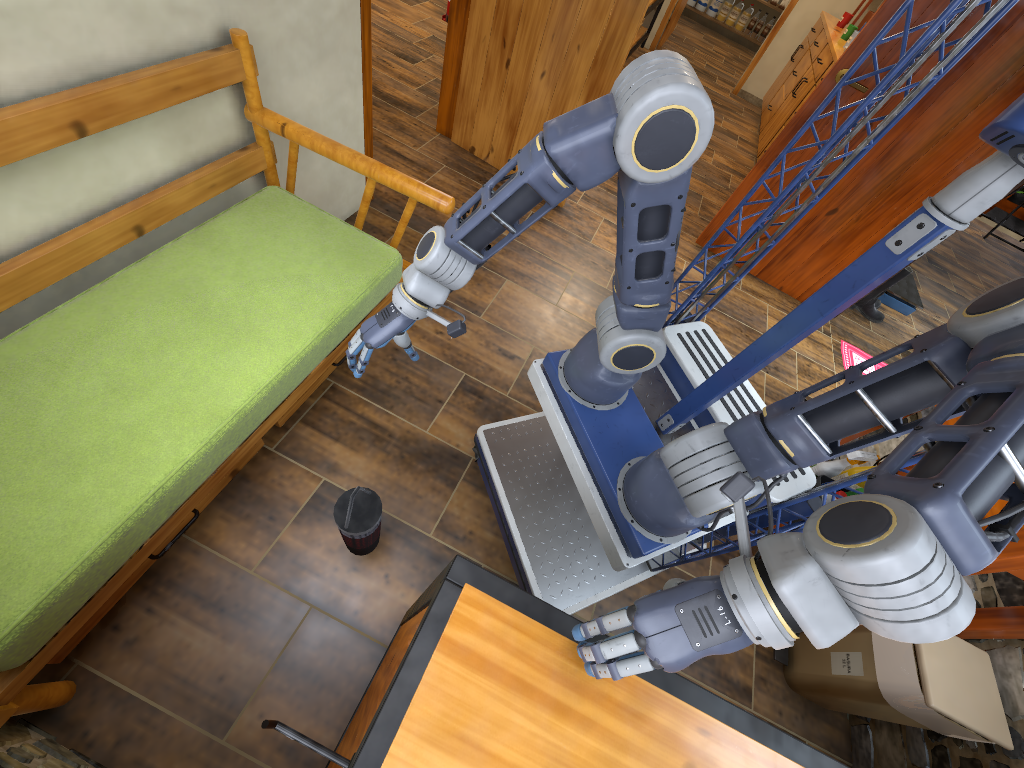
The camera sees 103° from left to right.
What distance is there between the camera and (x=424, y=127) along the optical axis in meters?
2.495

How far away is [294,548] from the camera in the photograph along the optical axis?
3.804 ft

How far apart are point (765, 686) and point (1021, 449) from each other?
144.9 cm

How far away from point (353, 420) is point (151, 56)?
1.028 m

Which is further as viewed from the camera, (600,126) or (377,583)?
(377,583)

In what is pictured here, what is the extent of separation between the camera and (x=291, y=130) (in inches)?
45.80

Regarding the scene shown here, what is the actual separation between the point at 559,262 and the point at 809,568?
2030 millimetres

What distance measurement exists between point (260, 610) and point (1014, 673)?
1.951 meters

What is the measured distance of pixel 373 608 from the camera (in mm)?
1135

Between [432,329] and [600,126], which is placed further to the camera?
[432,329]

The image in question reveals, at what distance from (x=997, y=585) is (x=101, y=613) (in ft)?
7.617

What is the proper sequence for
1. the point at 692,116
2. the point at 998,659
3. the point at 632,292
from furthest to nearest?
1. the point at 998,659
2. the point at 632,292
3. the point at 692,116

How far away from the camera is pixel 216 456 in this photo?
2.979ft

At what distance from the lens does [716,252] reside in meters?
2.604

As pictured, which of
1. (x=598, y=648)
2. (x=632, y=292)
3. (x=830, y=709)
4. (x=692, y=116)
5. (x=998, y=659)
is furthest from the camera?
(x=830, y=709)

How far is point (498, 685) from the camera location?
358 mm

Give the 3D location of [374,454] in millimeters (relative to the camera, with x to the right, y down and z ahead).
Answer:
(-462, 237, 1361)

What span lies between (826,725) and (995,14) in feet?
5.881

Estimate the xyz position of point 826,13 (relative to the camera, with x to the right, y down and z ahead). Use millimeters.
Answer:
(2956, -3482, 3808)

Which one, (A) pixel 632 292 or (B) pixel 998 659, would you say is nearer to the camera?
(A) pixel 632 292

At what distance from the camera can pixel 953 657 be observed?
1032 millimetres

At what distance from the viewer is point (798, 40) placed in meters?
4.087

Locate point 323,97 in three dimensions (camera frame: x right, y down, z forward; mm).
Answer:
(-662, -1006, 1423)
